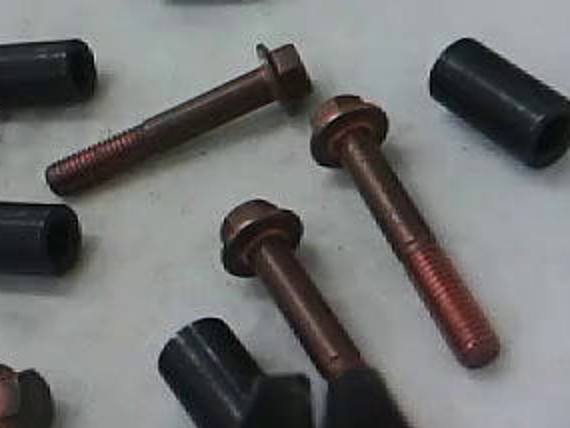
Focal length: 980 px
**Question:** 60 centimeters: is the point at <153, 249> farther than that from the camera?
A) Yes
B) No
**Answer:** B

**Question:** How far away does the point at <3, 293> sit from the point where this was shot?
A) 25.3 centimeters
B) 17.2 centimeters
C) 37.3 centimeters
D) 11.6 centimeters
**Answer:** A

**Question:** Relative to the camera, is the point at <149, 413> nearer than the point at <43, 165>?
A) No
B) Yes
**Answer:** B

**Question:** Which is the closer of the two, the point at <311, 359> or the point at <21, 45>?
A) the point at <311, 359>
B) the point at <21, 45>
**Answer:** A

